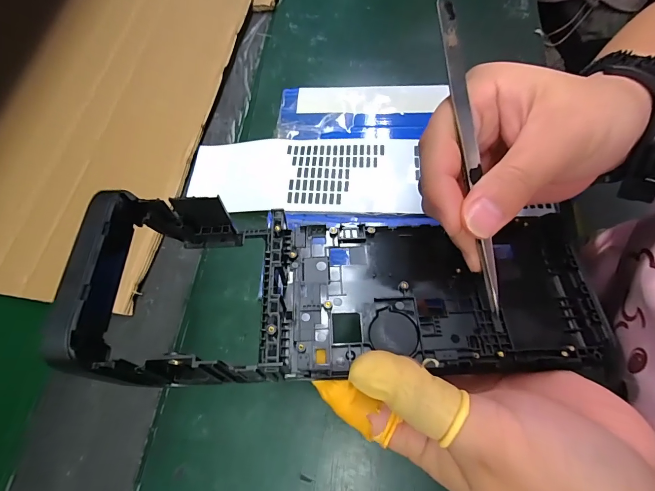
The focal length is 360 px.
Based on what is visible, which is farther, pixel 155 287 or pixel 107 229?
pixel 155 287

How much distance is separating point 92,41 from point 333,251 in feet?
1.26

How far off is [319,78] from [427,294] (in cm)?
24.6

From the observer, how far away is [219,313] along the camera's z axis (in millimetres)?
243

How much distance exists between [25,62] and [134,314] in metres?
0.71

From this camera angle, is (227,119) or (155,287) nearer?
(155,287)

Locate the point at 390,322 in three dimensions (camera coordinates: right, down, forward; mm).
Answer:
(29, 35, 164)

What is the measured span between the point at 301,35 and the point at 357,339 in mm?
318

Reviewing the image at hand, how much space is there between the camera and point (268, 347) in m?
0.14

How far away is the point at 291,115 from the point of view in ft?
0.99

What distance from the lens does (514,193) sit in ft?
0.46

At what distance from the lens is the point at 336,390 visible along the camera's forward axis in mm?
155

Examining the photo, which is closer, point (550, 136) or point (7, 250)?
point (550, 136)

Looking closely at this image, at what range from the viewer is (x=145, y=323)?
244 millimetres

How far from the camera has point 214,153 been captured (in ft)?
0.98

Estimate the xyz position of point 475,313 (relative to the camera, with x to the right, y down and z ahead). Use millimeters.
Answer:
(67, 31, 164)

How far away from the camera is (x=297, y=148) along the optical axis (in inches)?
11.15

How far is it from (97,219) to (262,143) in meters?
0.17

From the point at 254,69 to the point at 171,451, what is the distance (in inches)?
12.37

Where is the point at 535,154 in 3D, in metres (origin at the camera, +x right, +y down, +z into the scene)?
(0.081, -0.035, 0.140)

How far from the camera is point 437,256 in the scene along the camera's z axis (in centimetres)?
17.8

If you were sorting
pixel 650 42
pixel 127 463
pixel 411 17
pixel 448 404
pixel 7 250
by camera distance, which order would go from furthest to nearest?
1. pixel 411 17
2. pixel 7 250
3. pixel 650 42
4. pixel 127 463
5. pixel 448 404

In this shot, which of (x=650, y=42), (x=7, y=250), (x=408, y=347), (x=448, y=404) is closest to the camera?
(x=448, y=404)
